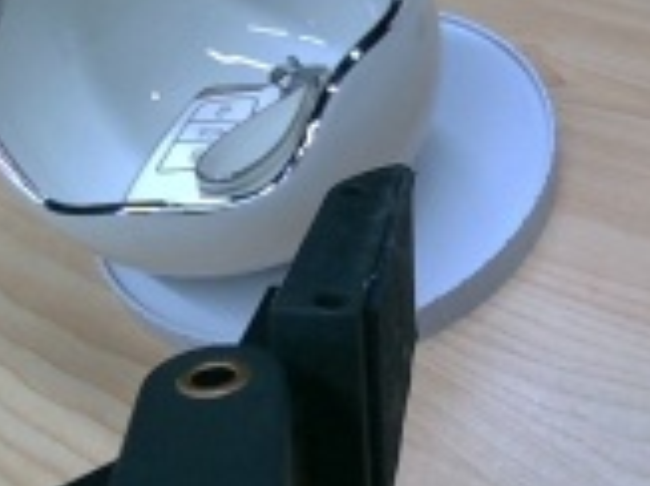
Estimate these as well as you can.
estimated depth of the spot at pixel [604, 217]: 280 millimetres
the bowl seen at [189, 61] depth from viewpoint: 314 millimetres
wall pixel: No wall in this image
